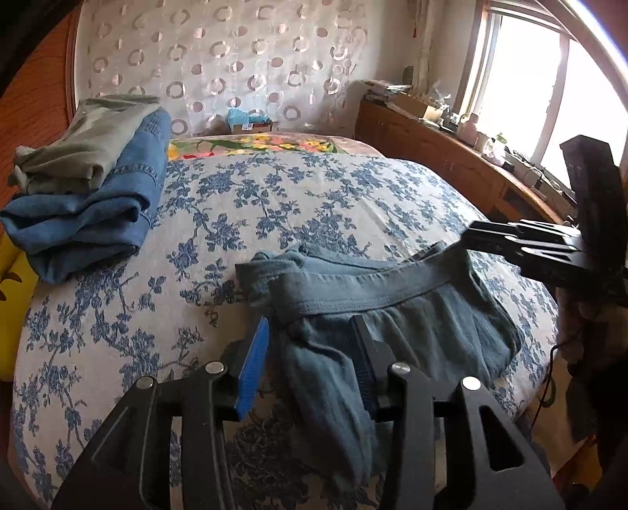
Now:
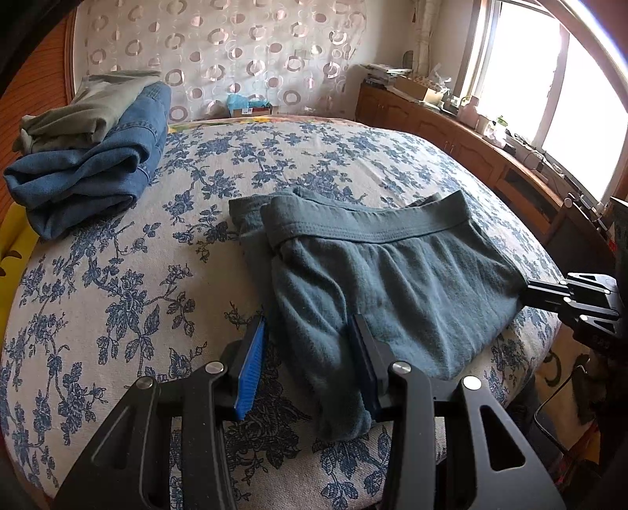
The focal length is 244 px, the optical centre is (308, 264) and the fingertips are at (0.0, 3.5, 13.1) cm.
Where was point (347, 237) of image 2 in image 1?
[352, 308]
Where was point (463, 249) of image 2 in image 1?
[461, 302]
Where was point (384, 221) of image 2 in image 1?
[387, 283]
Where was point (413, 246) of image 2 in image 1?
[415, 307]
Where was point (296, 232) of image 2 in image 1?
[304, 312]
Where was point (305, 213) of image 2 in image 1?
[312, 289]
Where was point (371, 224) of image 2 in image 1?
[375, 288]
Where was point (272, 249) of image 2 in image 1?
[281, 325]
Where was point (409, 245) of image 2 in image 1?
[411, 306]
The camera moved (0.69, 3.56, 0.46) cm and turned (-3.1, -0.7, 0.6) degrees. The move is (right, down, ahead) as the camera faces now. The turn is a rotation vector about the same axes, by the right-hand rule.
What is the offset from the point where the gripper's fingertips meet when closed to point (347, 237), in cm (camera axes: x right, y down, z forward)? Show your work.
Match in image 1: (352, 308)
Lens distortion: small
Corrected for the turn = (352, 308) rotated by (3.1, 0.7, -0.6) degrees = (355, 294)
Disparity in y = 294 - 237 = 57 px
Pixels from centre = 294 - 264 = 30 px
Depth = (focal length · move down - pixels from centre · move ahead) / disparity = (244 · 3.56 - 30 · 0.46) / 57 = (868.64 - 13.8) / 57 = 854.84 / 57 = 15.0 cm
Right of the camera = (x - centre x) · depth / focal length = (347 - 308) · 15.0 / 244 = 2.4 cm
Down from the camera = (y - centre y) · depth / focal length = (237 - 264) · 15.0 / 244 = -1.7 cm
Offset = (right, down, depth) - fingertips = (2.4, -1.7, 15.0) - (0.0, 3.5, 13.1) = (2.4, -5.2, 1.9) cm
Would the fingertips close on that exact spot? no
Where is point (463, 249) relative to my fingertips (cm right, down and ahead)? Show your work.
Match in image 1: (461, 302)
Lens distortion: too large to triangulate
Depth ≈ 16.8 cm
Right of the camera ≈ 12.6 cm
Down from the camera ≈ -1.2 cm
Offset = (right, down, depth) - fingertips = (12.6, -1.2, 16.8) - (0.0, 3.5, 13.1) = (12.6, -4.7, 3.7) cm
Would the fingertips close on that exact spot? no
